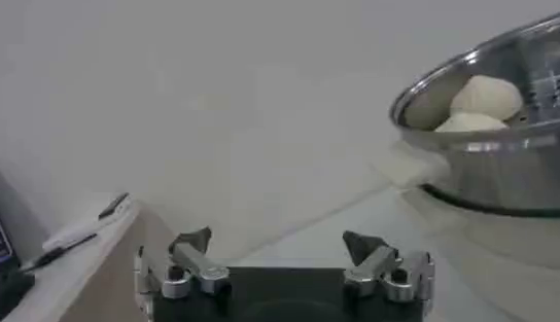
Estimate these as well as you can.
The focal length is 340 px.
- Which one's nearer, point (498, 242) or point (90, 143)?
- point (498, 242)
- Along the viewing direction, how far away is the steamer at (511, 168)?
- approximately 25.2 centimeters
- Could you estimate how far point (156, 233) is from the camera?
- approximately 71.9 centimeters
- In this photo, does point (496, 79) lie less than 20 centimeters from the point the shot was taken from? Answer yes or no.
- no
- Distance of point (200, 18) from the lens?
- approximately 60.8 centimeters
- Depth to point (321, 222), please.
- approximately 67.7 centimeters
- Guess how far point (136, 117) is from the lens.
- approximately 65.9 centimeters
